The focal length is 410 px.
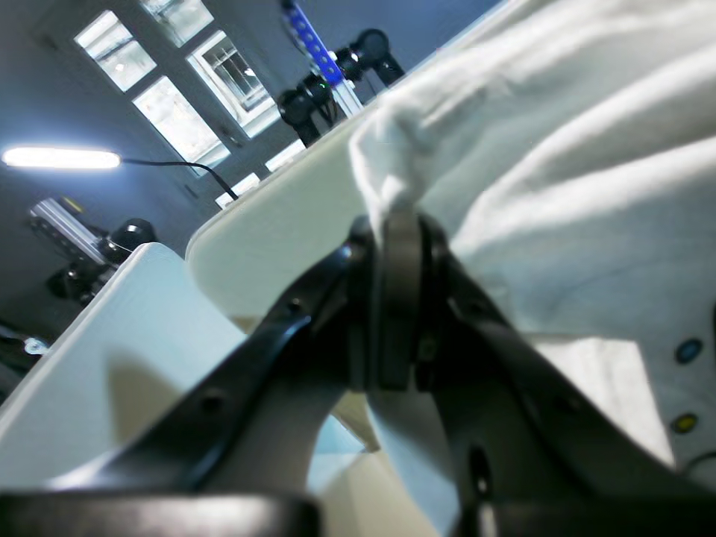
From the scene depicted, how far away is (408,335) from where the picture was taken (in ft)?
0.308

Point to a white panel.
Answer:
(121, 336)

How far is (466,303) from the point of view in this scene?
0.084 m

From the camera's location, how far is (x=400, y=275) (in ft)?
0.304

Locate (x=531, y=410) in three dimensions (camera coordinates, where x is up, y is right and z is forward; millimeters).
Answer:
(-21, 26, 59)

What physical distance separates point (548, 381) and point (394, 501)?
0.686 metres

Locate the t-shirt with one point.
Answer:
(620,187)

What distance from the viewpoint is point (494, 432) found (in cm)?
6.9

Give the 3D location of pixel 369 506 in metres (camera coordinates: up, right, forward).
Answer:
(-0.398, 0.021, 0.672)

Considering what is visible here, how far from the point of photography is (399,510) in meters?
0.631

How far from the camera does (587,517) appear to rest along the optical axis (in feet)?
0.124

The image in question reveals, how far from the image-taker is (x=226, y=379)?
0.223 feet

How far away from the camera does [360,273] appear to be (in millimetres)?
97
